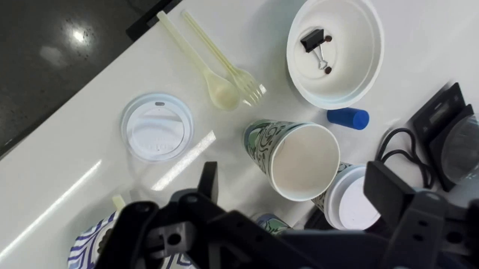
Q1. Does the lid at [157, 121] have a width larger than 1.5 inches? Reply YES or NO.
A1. YES.

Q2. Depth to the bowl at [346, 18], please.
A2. 15.8 inches.

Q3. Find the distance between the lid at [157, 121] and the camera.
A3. 13.3 inches.

